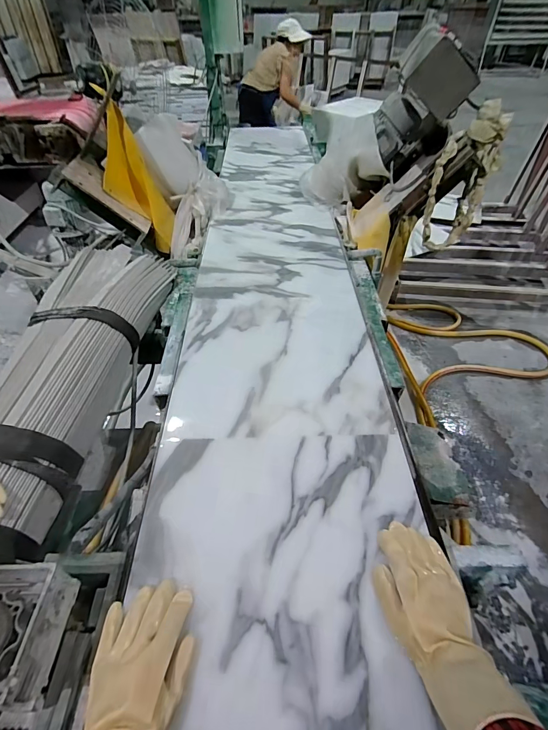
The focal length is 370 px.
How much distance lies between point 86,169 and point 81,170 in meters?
0.04

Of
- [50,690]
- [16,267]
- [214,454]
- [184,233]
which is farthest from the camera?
[16,267]

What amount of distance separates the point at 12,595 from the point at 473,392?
180.4cm

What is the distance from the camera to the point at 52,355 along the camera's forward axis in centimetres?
92.4

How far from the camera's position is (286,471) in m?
0.65

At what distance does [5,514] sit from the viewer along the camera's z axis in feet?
2.30

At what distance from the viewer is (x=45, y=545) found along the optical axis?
2.632ft

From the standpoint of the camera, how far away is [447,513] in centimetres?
102.1

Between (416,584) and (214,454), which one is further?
(214,454)

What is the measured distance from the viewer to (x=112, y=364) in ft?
3.21

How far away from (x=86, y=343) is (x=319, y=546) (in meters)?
0.75

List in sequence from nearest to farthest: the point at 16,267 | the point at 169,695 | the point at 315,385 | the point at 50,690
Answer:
the point at 169,695 < the point at 50,690 < the point at 315,385 < the point at 16,267

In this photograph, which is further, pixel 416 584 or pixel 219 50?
pixel 219 50

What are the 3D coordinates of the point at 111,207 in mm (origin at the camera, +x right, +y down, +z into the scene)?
(-542, -524, 1226)

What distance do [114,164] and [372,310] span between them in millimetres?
987

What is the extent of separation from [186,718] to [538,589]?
1.24 meters

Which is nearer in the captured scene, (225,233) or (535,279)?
(225,233)

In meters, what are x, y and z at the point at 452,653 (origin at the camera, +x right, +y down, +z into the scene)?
(0.204, 0.330, 0.420)

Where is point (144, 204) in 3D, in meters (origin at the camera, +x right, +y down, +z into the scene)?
(-0.454, -0.566, 1.293)

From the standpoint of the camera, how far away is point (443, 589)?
1.596 feet

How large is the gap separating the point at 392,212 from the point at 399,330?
933 mm

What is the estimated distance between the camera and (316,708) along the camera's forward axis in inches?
17.13

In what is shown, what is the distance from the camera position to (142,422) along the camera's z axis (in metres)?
1.07
